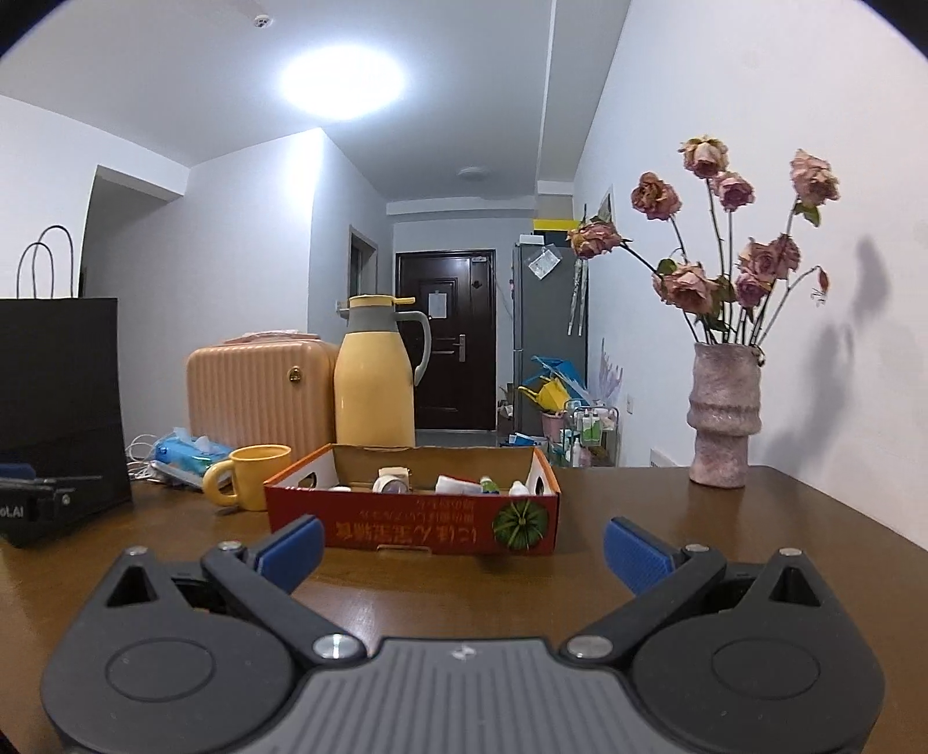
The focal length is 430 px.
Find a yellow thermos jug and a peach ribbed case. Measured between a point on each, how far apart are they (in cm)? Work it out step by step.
Yellow thermos jug: pixel (377, 377), depth ≈ 68.8 cm
Peach ribbed case: pixel (261, 395), depth ≈ 69.4 cm
Gap in the image plane ≈ 21.5 cm
Depth gap = 69.4 - 68.8 = 0.6 cm
Distance = sqrt(gap in the image plane^2 + depth gap^2) = sqrt(21.5^2 + 0.6^2) = 21.5 cm
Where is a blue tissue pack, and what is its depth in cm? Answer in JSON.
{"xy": [189, 453], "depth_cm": 60.4}
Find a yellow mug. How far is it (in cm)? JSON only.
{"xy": [250, 475], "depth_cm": 53.8}
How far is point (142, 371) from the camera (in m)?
3.011
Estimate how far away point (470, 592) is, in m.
0.372
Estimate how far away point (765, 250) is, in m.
0.466
